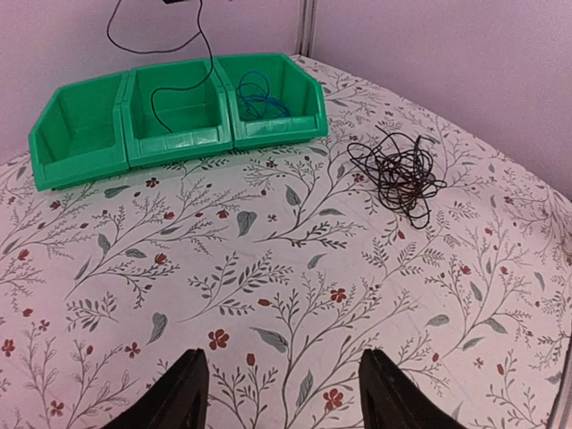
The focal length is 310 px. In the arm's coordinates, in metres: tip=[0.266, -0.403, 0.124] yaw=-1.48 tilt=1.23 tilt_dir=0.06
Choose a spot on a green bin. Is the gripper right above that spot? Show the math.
Green bin: at (290, 84)
Going straight down, the gripper lands at: (268, 409)
Error right in the image ~ 0.016 m
Error up in the image ~ 0.403 m
Image right, in the arm's axes = (cos(yaw), sin(yaw)) = (cos(-1.48), sin(-1.48)) = (0.091, -0.996)
Image up, in the arm's axes = (-sin(yaw), cos(yaw)) = (0.996, 0.091)
Move = error right * image right + error up * image up = 0.016 * (0.091, -0.996) + 0.403 * (0.996, 0.091) = (0.403, 0.021) m
Goal = tip + move = (0.266, -0.403) + (0.403, 0.021) = (0.669, -0.382) m
Length of the move = sqrt(0.403**2 + 0.021**2) = 0.404 m
Lined up (within 0.02 m)? 0.404 >= 0.02, so no
